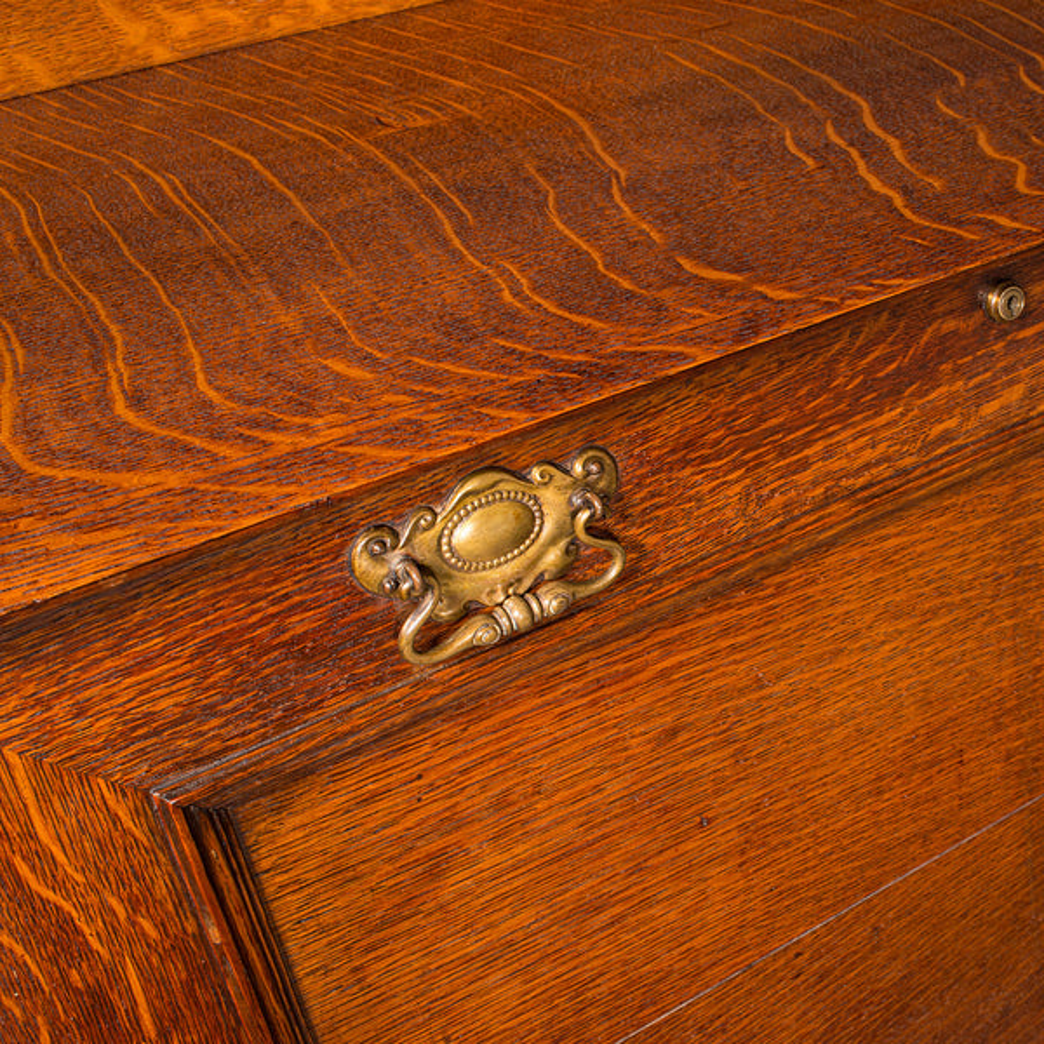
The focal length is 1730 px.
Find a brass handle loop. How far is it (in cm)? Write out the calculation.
Pixel: (495, 555)
Endpoints: (369, 590), (616, 482)
Size in pixels = sqrt((616 - 369)**2 + (590 - 482)**2) = 270 px
Actual size ~ 9.5 cm
Depth = focal length * actual size / size in pixels = 1730 * 9.5 / 270 = 60.9 cm
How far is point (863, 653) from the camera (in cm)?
75.0
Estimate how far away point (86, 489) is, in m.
0.53
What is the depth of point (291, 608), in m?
0.59
